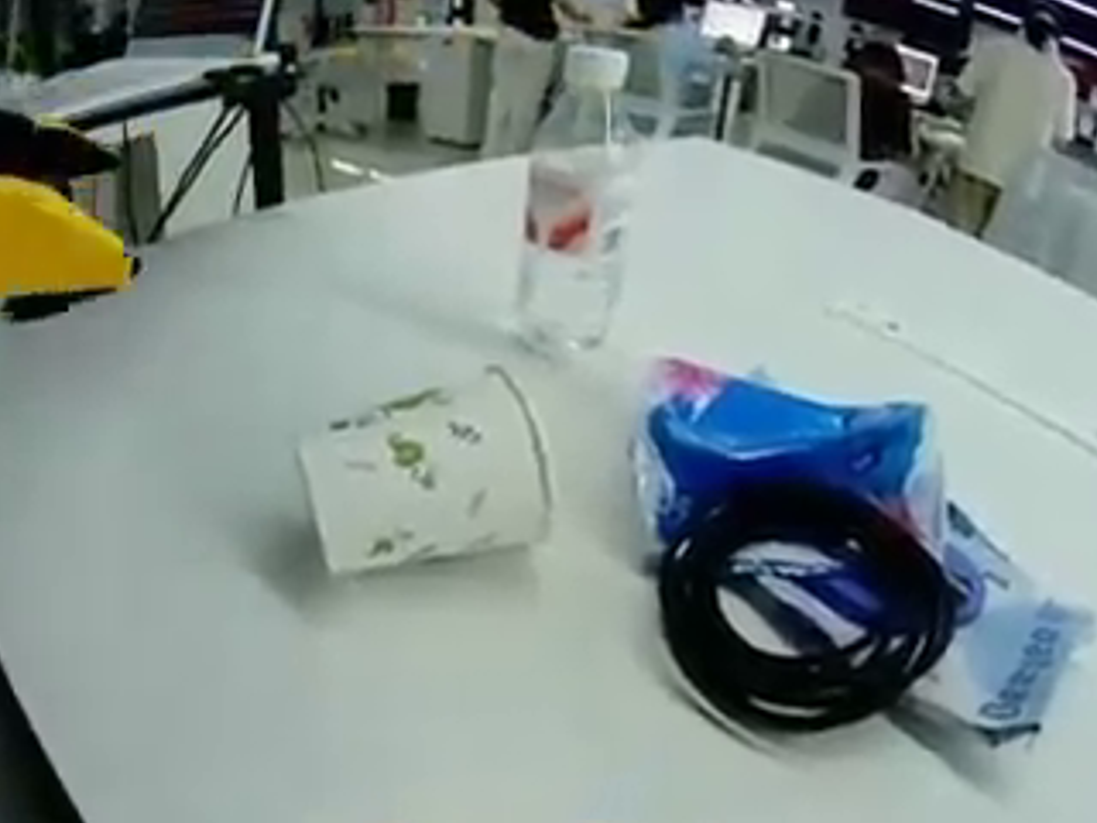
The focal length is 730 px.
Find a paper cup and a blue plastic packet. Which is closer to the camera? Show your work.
Paper cup: pixel (440, 471), depth: about 24.4 cm
Blue plastic packet: pixel (721, 430), depth: about 29.5 cm
Depths: 24.4 < 29.5
Closer: paper cup
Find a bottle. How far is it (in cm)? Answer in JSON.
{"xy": [584, 138], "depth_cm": 33.3}
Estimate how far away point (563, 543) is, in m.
0.293
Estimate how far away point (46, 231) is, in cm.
13.9
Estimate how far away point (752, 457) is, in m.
0.279
